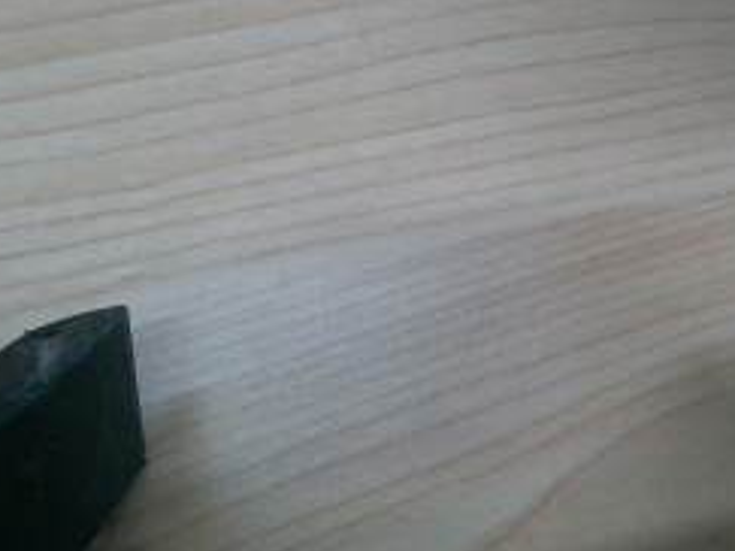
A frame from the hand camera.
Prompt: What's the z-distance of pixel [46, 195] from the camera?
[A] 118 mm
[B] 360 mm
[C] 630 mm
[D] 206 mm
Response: [A]

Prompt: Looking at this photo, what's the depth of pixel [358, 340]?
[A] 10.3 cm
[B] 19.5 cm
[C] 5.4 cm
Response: [A]

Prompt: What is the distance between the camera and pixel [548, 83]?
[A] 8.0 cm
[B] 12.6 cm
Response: [B]

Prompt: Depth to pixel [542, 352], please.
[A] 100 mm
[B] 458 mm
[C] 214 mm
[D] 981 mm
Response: [A]

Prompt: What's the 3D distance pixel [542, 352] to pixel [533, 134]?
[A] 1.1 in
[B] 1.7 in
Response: [B]

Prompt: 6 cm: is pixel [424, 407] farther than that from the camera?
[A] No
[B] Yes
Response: [B]

